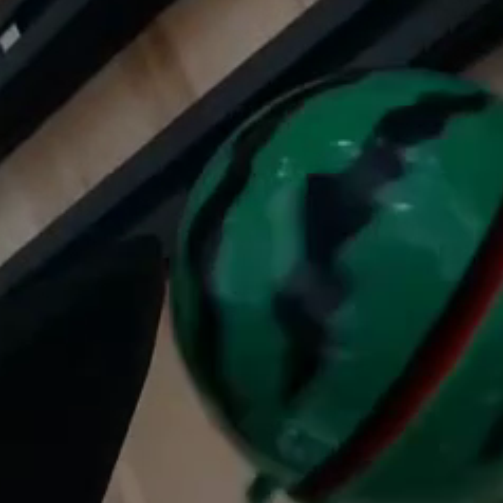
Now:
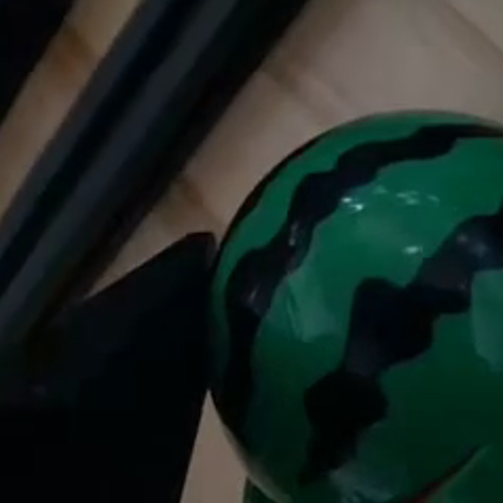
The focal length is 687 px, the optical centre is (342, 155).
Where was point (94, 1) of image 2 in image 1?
[193, 9]
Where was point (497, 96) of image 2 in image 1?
out of view
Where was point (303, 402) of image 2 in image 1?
moved
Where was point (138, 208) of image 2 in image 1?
hidden
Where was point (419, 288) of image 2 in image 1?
moved
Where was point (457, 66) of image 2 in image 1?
out of view
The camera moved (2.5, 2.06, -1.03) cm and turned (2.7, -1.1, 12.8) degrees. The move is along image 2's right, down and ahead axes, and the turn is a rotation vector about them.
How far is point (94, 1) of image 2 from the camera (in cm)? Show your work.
In image 1: (193, 9)
Lens distortion: small
Corrected for the turn = (193, 9) rotated by (-2.7, 1.1, -12.8) degrees = (183, 77)
Parallax in x = 183 − 94 = 89 px
Pixels from centre = 183 − 342 = -159 px
Depth = (focal length × move right − pixels from centre × move ahead) / parallax = (687 × 2.5 − (-159) × (-1.03)) / 89 = (1717.5 − 163.77) / 89 = 1553.73 / 89 = 17.5 cm
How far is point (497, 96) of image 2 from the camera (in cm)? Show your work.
In image 1: out of view, so can't triangulate
Estimated depth ≈ 12.3 cm
